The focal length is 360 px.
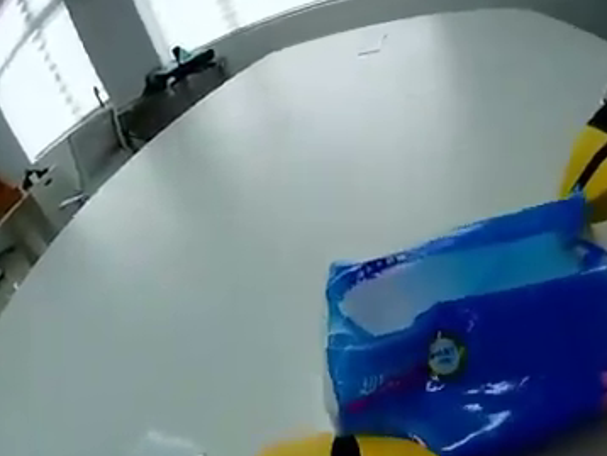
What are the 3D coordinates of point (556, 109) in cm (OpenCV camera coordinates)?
(28.0, -14.5, 31.7)

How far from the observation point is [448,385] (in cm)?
9.9

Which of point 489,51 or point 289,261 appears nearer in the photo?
point 289,261

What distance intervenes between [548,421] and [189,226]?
379 mm

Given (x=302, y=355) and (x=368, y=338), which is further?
(x=302, y=355)

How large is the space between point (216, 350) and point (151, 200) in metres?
0.36

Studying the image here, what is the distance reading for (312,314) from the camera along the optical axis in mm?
223

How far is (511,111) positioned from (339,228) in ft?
0.83

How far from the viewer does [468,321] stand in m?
0.10

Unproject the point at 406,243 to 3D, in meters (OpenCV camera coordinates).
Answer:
(0.071, 0.010, 0.242)

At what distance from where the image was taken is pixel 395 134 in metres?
0.38

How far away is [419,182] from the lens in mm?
294

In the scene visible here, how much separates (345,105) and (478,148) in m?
0.26

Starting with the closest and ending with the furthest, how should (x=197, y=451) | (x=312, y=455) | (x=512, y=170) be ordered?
(x=312, y=455) < (x=197, y=451) < (x=512, y=170)

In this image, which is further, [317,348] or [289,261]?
[289,261]

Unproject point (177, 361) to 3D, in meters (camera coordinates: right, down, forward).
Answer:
(-0.094, 0.094, 0.236)

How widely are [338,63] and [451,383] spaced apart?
2.768 feet

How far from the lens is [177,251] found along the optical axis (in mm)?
360

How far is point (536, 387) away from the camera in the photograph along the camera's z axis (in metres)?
0.09

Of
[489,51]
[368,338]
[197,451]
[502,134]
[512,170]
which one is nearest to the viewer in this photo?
[368,338]

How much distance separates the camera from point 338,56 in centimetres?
88.5

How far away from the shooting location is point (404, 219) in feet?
0.86

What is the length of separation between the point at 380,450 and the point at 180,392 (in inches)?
6.70
